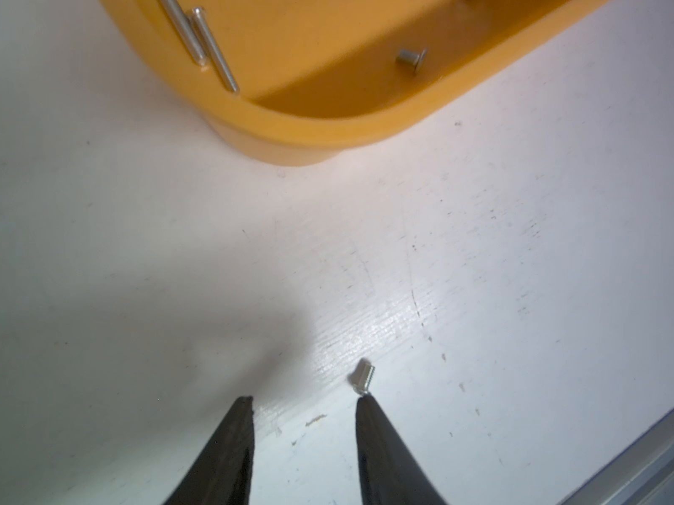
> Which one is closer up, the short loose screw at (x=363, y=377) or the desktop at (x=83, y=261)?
The desktop
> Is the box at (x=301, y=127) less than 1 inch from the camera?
No
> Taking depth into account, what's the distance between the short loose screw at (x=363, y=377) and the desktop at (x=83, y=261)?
5.1 inches
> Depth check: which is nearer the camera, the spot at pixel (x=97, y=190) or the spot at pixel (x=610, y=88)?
The spot at pixel (x=97, y=190)
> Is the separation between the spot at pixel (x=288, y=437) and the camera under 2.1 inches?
No
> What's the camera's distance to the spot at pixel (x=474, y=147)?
6.0 inches
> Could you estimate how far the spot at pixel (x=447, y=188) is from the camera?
5.9 inches
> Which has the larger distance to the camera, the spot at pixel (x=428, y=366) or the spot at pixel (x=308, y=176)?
The spot at pixel (x=428, y=366)
